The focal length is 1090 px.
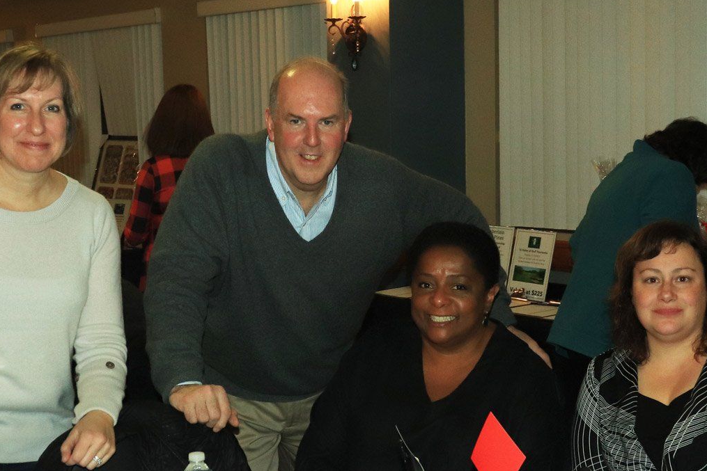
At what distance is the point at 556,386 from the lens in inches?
100

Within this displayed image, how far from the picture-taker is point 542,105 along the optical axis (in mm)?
5936

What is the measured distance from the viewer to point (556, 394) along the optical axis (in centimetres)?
252

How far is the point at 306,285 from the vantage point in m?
2.72

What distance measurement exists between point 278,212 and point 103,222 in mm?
447

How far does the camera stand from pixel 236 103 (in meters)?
7.75

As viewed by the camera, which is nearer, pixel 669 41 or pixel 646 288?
pixel 646 288

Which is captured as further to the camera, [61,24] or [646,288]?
[61,24]

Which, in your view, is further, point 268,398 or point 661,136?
point 661,136

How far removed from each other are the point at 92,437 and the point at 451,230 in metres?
1.00

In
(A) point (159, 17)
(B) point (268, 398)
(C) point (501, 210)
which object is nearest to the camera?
(B) point (268, 398)

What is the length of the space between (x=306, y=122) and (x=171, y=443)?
801 mm

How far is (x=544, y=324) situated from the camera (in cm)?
474

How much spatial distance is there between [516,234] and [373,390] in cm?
302

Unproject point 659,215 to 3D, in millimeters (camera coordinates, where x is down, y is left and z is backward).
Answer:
(-75, -1146, -4077)

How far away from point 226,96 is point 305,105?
17.7ft

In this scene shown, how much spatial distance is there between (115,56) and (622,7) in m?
4.70

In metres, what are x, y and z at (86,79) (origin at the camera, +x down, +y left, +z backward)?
(-1.29, 2.21, -9.10)

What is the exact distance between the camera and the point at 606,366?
2.48 meters

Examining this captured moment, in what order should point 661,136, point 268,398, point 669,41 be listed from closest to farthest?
point 268,398, point 661,136, point 669,41

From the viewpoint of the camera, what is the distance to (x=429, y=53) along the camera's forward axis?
6212mm

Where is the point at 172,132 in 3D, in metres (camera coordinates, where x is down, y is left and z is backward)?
(-0.49, 0.87, -5.28)

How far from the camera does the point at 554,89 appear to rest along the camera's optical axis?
19.2 feet
